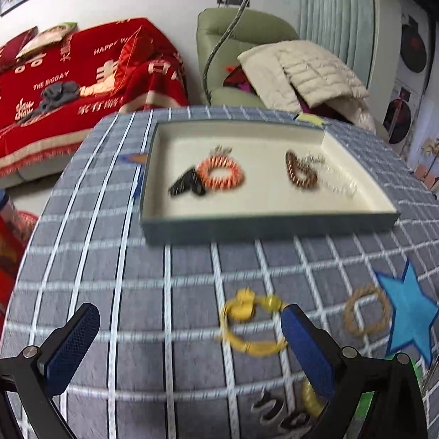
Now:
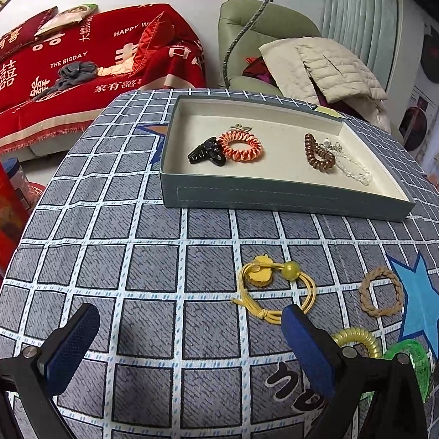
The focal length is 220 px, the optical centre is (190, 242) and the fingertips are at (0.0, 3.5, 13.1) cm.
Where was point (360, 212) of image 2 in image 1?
[345, 228]
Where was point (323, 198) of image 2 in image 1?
[306, 221]
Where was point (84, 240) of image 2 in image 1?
[75, 284]
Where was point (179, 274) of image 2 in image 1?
[165, 314]
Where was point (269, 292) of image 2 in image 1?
[251, 325]
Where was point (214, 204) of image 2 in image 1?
[196, 240]
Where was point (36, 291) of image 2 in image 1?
[36, 335]
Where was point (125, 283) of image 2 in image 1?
[116, 325]
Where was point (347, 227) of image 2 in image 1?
[331, 247]
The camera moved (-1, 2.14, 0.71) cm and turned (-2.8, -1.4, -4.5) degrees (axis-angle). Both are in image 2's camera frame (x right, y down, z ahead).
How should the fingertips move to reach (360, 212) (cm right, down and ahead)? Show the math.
In image 1: (345, 228)
Lens distortion: too large to triangulate
Depth by eye ≈ 17.2 cm
Right of the camera ≈ 17.2 cm
Down from the camera ≈ -3.0 cm
From the fingertips = (right, down, depth) - fingertips = (17.2, -3.0, 17.2) - (0.0, 3.5, 13.1) = (17.2, -6.5, 4.1) cm
Would closing now pinch that exact spot? no
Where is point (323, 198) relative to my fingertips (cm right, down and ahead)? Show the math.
In image 1: (306, 221)
Lens distortion: too large to triangulate
Depth by eye ≈ 16.2 cm
Right of the camera ≈ 11.5 cm
Down from the camera ≈ -3.8 cm
From the fingertips = (right, down, depth) - fingertips = (11.5, -3.8, 16.2) - (0.0, 3.5, 13.1) = (11.5, -7.3, 3.1) cm
Would closing now pinch that exact spot? no
